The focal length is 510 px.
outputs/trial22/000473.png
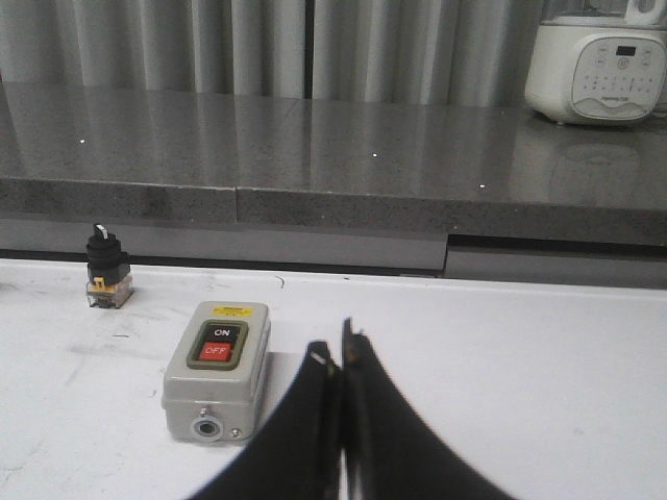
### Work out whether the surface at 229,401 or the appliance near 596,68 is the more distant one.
The appliance near 596,68

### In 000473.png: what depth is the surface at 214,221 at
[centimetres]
53.1 cm

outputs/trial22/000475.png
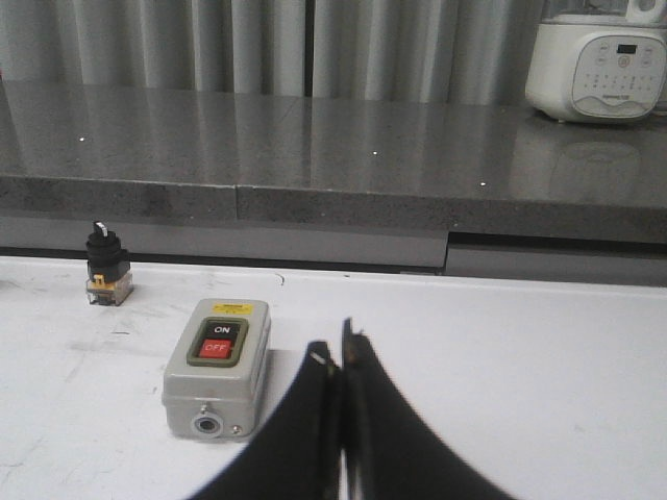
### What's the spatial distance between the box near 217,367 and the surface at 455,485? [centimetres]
28.1 cm

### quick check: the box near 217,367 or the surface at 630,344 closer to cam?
The box near 217,367

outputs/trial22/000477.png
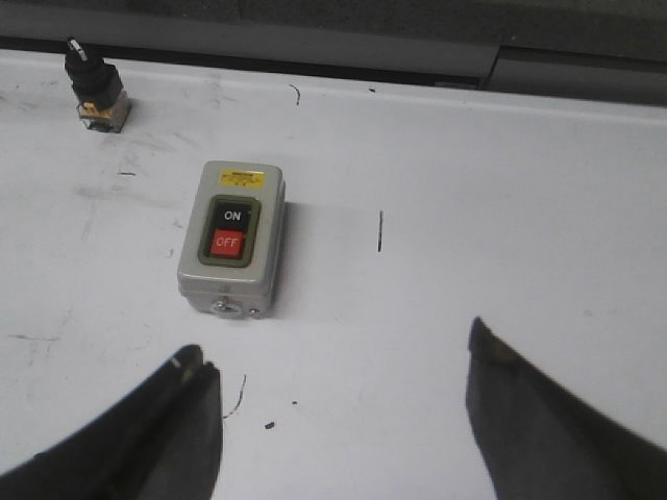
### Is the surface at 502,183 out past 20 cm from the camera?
Yes

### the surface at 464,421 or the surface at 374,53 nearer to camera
The surface at 464,421

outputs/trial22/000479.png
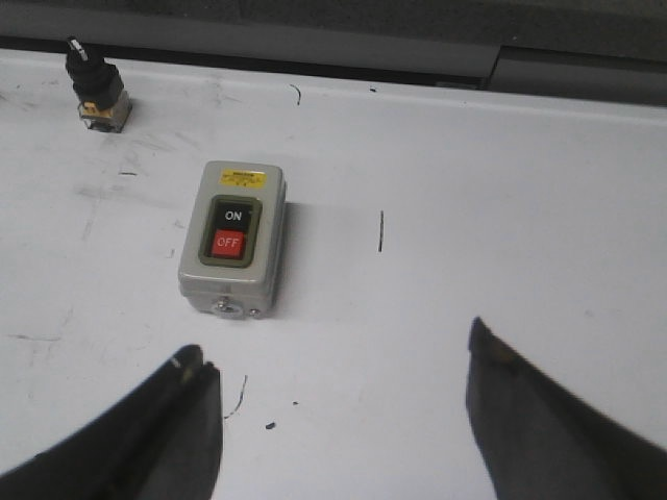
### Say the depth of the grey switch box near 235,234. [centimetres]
32.4 cm

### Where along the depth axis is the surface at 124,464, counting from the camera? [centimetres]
7.1 cm

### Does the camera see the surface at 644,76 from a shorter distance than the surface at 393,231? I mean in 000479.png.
No

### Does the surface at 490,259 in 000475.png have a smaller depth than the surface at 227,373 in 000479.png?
No

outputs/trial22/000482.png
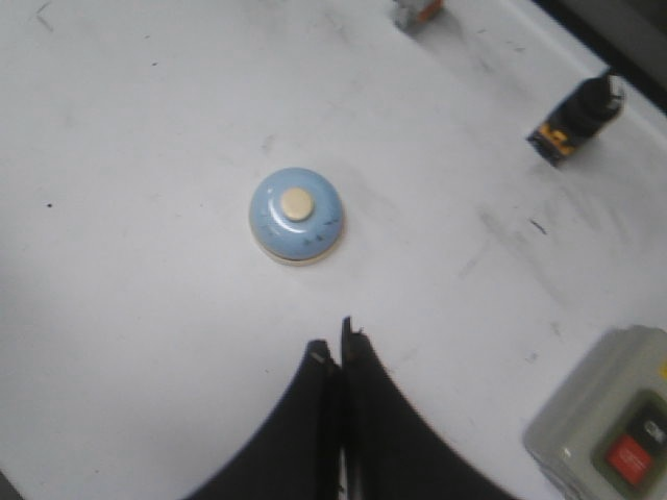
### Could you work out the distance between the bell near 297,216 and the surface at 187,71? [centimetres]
14.4 cm

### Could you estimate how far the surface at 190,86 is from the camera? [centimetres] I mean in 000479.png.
46.6 cm

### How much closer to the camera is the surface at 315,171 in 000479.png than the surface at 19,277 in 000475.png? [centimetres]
9.6 cm

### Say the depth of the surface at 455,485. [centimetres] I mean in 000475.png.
6.3 cm

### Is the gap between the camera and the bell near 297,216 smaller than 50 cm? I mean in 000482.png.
Yes

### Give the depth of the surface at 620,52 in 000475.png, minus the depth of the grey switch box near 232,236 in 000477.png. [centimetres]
49.3 cm

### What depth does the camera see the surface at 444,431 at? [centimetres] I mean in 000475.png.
35.1 cm

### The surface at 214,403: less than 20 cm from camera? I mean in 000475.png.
No

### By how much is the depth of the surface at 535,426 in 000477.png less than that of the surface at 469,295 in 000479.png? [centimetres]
28.6 cm

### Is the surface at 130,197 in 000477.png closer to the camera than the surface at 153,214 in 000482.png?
No

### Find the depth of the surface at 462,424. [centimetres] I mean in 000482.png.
31.8 cm

